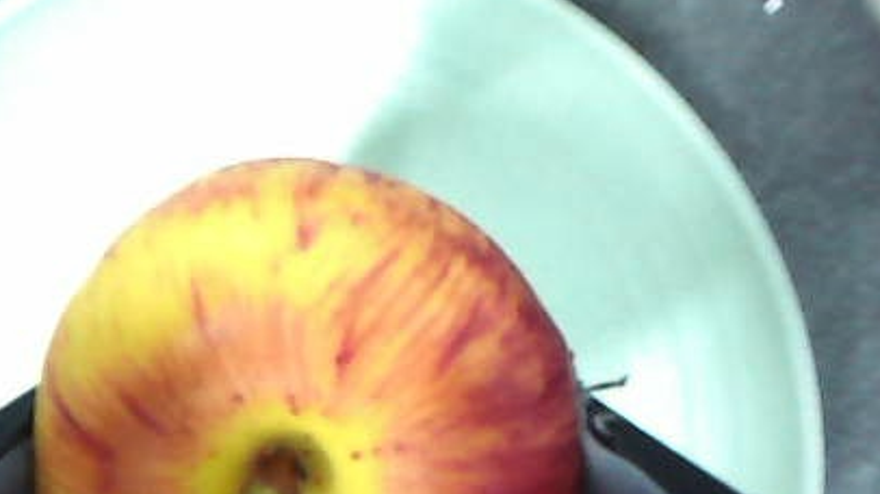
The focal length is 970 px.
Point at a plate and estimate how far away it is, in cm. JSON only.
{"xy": [176, 53], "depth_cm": 20.3}
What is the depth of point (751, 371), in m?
0.182
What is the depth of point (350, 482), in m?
0.099
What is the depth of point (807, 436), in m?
0.175
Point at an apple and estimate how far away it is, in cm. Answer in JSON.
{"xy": [306, 421], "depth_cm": 9.9}
